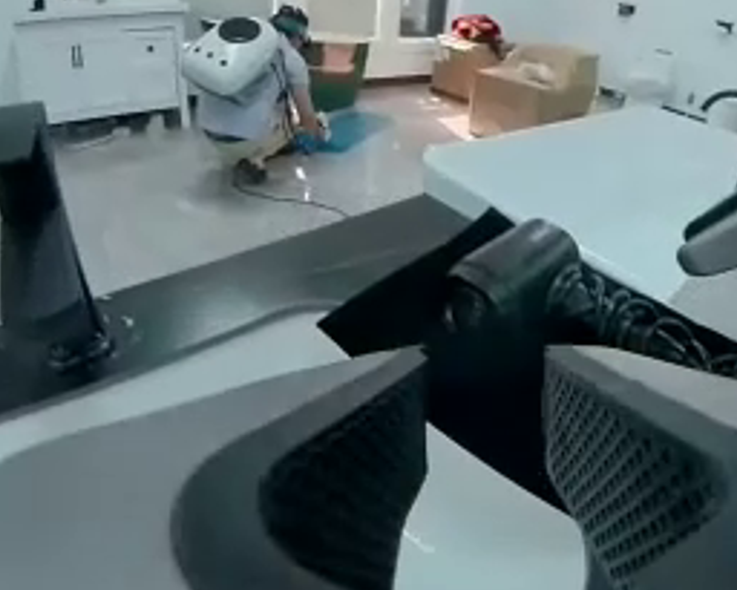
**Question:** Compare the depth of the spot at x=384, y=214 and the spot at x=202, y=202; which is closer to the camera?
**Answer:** The spot at x=384, y=214.

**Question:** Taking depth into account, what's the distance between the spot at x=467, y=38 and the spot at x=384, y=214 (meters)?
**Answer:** Approx. 3.53 m.

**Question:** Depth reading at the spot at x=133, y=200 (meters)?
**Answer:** Approx. 2.06 m.

